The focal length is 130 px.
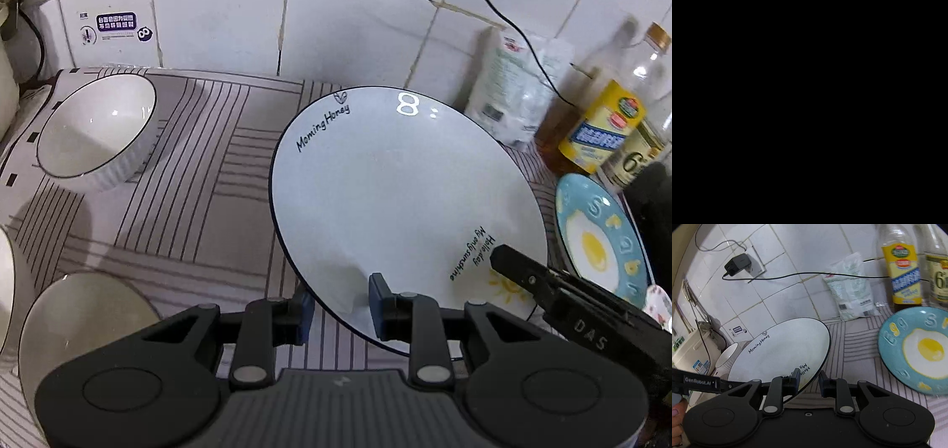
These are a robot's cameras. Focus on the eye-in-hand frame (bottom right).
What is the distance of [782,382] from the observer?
9.3cm

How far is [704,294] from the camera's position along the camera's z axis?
0.398 metres

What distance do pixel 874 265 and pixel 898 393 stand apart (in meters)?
0.276

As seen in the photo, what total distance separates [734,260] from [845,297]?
0.282 m

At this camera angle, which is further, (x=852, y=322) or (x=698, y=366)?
(x=698, y=366)

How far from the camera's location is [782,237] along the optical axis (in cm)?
23.3

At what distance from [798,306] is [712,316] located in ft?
1.444

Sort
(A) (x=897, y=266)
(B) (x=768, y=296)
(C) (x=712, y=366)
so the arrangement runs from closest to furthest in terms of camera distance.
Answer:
(A) (x=897, y=266), (B) (x=768, y=296), (C) (x=712, y=366)

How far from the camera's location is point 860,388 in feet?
0.256

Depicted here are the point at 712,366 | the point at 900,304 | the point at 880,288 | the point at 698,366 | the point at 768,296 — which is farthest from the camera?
the point at 712,366

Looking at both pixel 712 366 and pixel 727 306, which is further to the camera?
pixel 712 366

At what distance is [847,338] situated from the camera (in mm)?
259

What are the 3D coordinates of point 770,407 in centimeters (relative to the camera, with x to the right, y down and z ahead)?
(-2.0, 3.2, 5.8)

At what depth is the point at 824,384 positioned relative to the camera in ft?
0.317

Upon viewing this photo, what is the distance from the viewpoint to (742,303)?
398 millimetres

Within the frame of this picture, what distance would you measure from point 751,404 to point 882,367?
0.607ft

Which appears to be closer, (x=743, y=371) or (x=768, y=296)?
(x=743, y=371)

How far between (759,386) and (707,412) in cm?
4.5

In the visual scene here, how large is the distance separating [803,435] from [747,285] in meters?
0.424

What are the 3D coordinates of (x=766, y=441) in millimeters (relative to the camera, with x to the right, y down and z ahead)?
(-16, 38, 37)

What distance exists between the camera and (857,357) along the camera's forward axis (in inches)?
8.35

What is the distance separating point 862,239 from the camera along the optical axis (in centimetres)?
20.0

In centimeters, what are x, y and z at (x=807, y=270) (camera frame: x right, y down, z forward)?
(-0.2, -18.5, 28.7)
